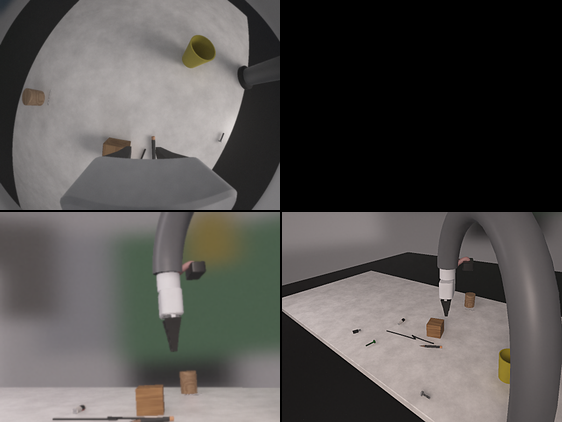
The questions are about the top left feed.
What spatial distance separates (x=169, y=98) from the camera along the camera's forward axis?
0.292 m

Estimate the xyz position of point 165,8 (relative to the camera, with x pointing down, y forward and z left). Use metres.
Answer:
(-0.346, 0.301, -0.091)

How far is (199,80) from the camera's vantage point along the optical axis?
0.295m

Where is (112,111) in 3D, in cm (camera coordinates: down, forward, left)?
(1.7, 28.9, 7.1)

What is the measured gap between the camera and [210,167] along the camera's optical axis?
0.289m

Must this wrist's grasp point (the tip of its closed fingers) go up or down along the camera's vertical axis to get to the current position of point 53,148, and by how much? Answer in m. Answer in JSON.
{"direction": "down", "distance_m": 0.078}

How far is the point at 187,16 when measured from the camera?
30.2 cm

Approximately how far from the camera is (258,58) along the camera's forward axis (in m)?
1.224

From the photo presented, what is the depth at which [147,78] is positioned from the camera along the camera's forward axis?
11.52 inches

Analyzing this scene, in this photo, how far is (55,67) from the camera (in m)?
0.289

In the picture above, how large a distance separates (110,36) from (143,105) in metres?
0.226

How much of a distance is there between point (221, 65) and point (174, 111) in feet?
0.765

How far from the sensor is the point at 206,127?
0.958 feet

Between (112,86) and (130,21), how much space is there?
8.63 inches

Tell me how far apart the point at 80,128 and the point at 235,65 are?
1.823 ft

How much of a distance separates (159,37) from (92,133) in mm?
332

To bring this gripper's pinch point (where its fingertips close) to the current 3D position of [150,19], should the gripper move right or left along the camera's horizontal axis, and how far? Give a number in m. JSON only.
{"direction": "right", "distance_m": 0.029}

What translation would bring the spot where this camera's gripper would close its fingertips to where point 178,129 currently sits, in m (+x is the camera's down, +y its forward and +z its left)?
(0.003, 0.135, -0.097)

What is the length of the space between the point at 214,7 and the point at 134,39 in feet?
1.446

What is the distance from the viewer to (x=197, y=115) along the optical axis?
29.2cm

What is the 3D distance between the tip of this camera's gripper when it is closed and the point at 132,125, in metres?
0.136

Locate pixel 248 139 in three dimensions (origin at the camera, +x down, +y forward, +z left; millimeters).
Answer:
(542, 1177, -1716)
